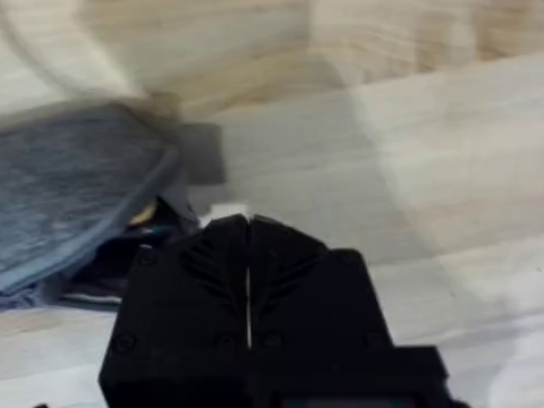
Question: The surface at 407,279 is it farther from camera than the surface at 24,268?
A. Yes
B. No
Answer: A.

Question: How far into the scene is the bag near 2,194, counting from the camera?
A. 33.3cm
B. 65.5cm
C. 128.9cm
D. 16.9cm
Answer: D.

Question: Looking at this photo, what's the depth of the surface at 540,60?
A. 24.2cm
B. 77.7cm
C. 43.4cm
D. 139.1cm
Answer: A.

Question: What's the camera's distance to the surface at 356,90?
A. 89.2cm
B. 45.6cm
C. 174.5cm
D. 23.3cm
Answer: D.

